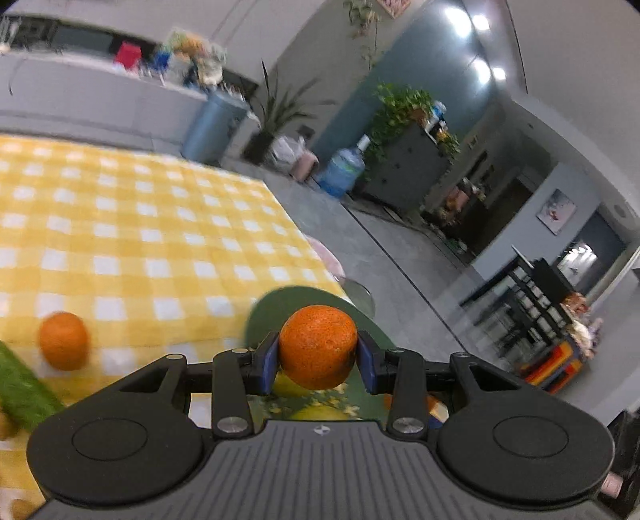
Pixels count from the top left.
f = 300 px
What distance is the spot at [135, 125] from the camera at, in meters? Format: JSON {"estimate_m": 1.20}
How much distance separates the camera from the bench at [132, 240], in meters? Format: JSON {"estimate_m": 0.28}
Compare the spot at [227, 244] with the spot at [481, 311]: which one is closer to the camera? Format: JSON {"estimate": "spot at [227, 244]"}
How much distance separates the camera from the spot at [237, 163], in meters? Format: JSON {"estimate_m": 1.79}
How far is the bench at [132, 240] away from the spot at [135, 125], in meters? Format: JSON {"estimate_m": 1.38}
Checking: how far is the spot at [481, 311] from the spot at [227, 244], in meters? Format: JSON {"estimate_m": 3.09}
